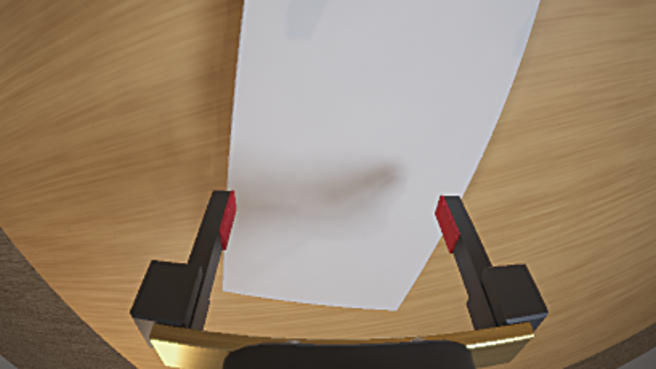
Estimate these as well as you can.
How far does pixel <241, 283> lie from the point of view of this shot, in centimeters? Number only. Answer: 25.6
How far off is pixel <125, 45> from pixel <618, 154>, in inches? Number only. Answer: 17.0
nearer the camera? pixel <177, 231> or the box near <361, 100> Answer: box near <361, 100>
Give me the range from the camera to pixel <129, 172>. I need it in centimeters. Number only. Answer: 26.4
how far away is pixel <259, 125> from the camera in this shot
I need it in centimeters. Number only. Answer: 17.9
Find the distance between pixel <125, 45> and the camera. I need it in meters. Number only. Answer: 0.202
